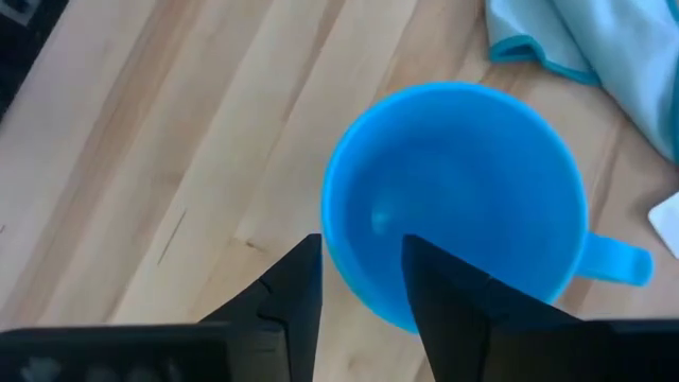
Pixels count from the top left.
(1) i need the depth for the blue mug seen at (451, 171)
Reply in plain English.
Solution: 6.4 inches.
(2) I need to know which of the white tag seen at (663, 215) and the handle seen at (613, 261) is closer to the gripper fingertips. Reply in plain English.
Solution: The handle sits closer.
(3) Relative to the gripper, how far over to the left or right is the blue mug seen at (451, 171)? Reply in plain English.
Solution: 1.7 inches to the right, more or less.
